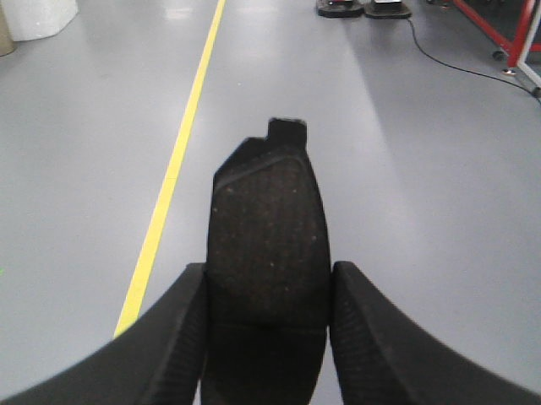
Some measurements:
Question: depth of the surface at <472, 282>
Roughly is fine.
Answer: 1387 millimetres

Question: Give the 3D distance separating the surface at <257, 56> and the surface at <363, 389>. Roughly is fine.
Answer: 2867 millimetres

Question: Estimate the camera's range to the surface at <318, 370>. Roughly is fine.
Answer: 131 millimetres

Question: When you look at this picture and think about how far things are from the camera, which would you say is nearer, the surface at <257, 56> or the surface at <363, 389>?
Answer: the surface at <363, 389>

